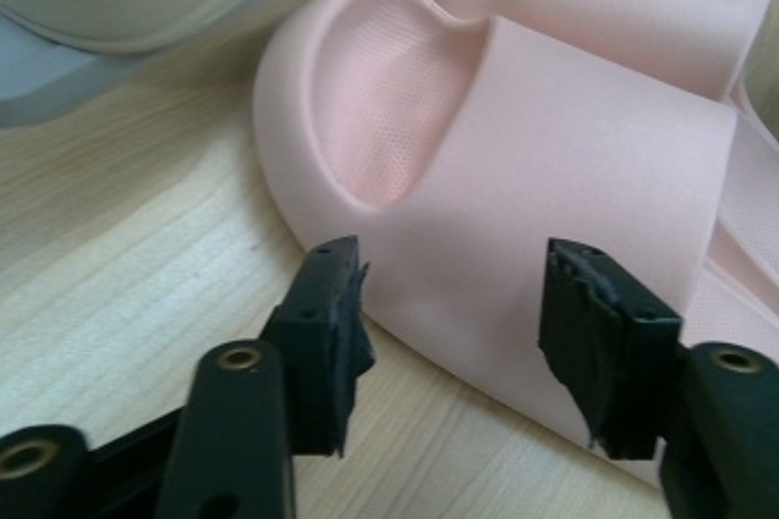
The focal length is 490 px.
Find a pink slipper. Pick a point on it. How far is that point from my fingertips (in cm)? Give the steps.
Where the fingertips would meet: at (448, 279), depth ~ 11.2 cm
Pink slipper: at (461, 141), depth ~ 13.0 cm
Ahead = object depth - fingertip depth = 13.0 - 11.2 = 1.8 cm
Right of the fingertips ~ 0.5 cm
Down from the fingertips ~ -3.7 cm
Straight-line distance = sqrt(ahead**2 + right**2 + down**2) = sqrt(1.8**2 + 0.5**2 + (-3.7)**2) = 4.1 cm
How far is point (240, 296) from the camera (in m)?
0.151
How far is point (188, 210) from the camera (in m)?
0.153
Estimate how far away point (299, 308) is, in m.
0.078
